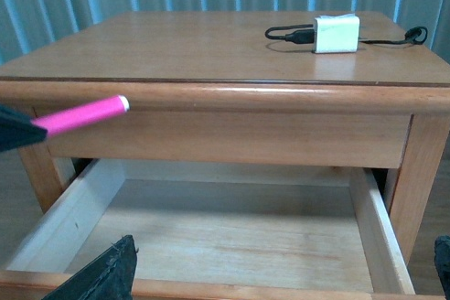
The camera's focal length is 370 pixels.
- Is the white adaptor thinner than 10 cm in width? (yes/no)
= yes
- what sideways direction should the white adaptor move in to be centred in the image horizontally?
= left
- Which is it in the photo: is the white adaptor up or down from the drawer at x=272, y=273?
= up
